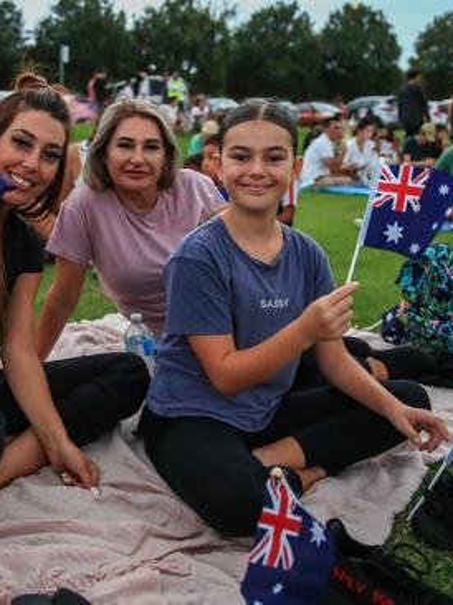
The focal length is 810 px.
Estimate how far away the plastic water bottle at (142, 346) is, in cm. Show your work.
Edge pixels: (134, 313), (150, 373)
Real span ≈ 33.7 cm
Apparent span = √((150 - 134)² + (373 - 313)²) = 62 px
Distance from the camera = focal length × real span / apparent span = 810 × 33.7 / 62 = 440.3 cm
